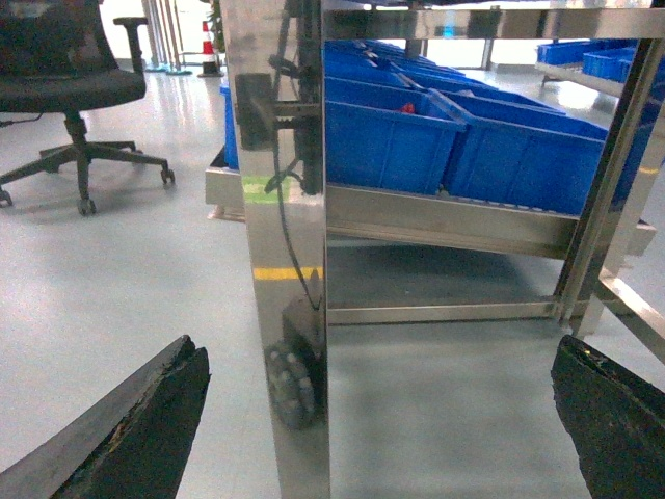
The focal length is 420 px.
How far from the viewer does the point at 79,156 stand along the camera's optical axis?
1.598 meters

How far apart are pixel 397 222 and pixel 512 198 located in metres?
0.273

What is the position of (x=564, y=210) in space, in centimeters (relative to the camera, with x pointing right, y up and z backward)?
(51.4, 11.1, -94.6)

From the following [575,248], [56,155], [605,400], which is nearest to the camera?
[605,400]

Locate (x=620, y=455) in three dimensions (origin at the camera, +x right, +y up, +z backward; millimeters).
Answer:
(53, -37, -78)

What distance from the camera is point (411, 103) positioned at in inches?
43.07

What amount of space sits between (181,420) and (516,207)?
3.076 ft

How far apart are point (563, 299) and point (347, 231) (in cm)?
52.0

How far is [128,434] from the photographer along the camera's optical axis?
6.9cm

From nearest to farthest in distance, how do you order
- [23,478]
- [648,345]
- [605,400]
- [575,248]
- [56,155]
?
[23,478], [605,400], [648,345], [575,248], [56,155]

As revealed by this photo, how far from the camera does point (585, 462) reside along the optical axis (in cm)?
8.9

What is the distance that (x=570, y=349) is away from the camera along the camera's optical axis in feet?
0.300

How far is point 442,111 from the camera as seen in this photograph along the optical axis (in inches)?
36.65

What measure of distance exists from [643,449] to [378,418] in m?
0.745

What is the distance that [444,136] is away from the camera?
833mm

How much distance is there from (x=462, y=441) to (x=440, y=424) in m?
0.048

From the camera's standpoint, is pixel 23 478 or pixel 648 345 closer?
pixel 23 478

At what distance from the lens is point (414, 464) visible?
27.30 inches

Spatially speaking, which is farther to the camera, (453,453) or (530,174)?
(530,174)

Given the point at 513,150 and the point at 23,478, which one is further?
the point at 513,150

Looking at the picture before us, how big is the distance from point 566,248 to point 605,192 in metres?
0.181

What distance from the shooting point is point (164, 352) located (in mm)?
89

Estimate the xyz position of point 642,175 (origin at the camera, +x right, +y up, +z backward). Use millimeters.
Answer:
(531, 147, -723)
